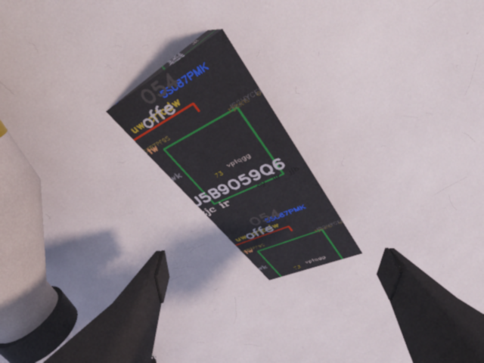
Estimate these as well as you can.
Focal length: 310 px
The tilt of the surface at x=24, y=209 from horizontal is 75 degrees.
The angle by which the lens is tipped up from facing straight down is 30 degrees.
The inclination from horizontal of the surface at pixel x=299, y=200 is 26 degrees.
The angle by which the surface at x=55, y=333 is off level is 46 degrees.
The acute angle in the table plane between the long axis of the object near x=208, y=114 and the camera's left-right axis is 55 degrees.
